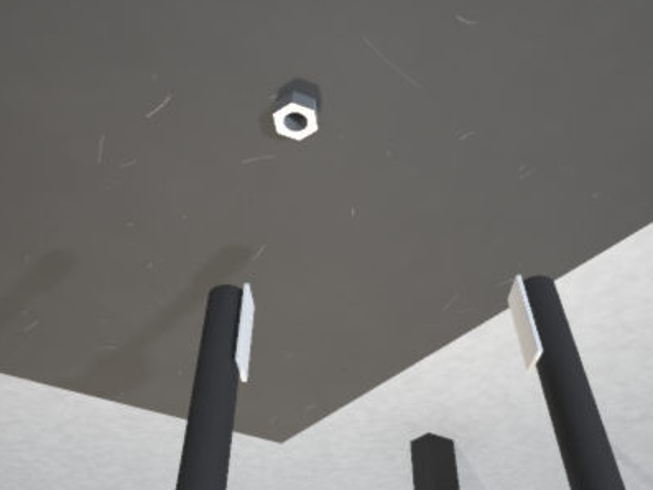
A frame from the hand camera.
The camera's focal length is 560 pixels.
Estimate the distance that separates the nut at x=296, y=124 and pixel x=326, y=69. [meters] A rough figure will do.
roughly 0.03 m
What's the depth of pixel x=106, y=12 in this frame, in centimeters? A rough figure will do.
I'd estimate 19 cm.
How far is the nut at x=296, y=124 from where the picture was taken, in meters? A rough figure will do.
Maybe 0.23 m.
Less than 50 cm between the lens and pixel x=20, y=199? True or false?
True
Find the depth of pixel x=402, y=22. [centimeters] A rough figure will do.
It's roughly 19 cm from the lens.
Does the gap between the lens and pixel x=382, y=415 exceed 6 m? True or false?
False
